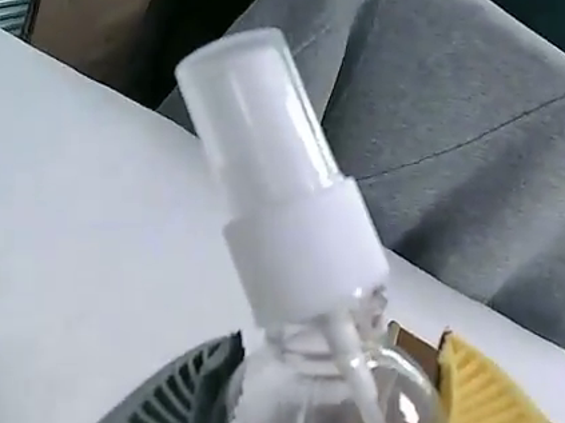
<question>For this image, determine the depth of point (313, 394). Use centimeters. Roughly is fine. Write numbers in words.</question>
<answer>Thirteen centimetres</answer>
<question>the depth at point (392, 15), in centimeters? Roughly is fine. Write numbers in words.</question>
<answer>Forty-six centimetres</answer>
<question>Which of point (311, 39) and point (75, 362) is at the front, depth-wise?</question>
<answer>Point (75, 362)</answer>
